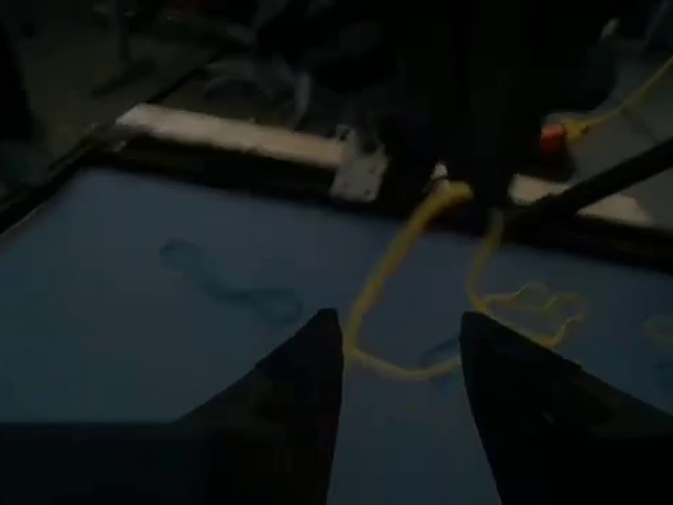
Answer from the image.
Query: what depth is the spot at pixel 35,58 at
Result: 3094 mm, roughly.
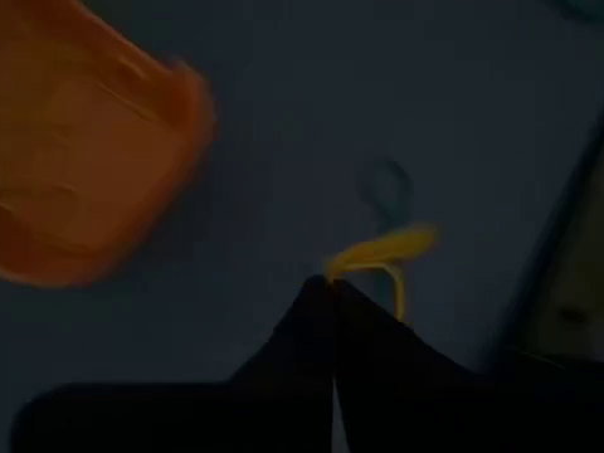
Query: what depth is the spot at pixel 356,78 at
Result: 243 mm, roughly.
